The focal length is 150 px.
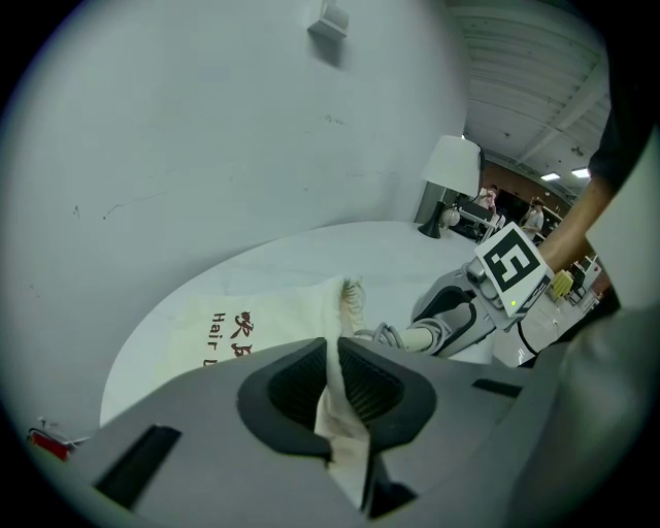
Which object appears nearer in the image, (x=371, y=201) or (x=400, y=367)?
(x=400, y=367)

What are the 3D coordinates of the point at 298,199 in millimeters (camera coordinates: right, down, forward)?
(-84, -171, 391)

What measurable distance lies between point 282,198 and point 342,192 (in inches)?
8.53

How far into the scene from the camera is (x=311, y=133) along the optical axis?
310mm

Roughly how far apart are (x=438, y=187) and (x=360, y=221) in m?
0.76

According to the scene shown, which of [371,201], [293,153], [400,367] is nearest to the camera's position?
[400,367]

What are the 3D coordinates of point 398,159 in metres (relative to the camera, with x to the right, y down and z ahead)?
(0.304, -0.466, 0.582)

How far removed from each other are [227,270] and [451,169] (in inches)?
26.28

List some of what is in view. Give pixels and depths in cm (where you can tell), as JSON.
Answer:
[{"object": "white worktop", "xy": [310, 263], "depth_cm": 34.6}, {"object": "drawstring bag", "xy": [253, 325]}, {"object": "white-shaded lamp", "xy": [453, 170], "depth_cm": 35.7}]

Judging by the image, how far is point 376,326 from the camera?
0.24 metres

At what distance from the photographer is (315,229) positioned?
482mm

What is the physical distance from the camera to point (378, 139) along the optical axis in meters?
0.45

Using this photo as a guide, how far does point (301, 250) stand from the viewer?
0.39 m

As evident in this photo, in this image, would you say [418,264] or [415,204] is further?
[415,204]

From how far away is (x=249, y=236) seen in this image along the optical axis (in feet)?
1.15

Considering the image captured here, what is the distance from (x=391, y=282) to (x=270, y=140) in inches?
15.74

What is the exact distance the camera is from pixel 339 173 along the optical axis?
43.2cm

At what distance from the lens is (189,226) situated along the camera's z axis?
242 mm
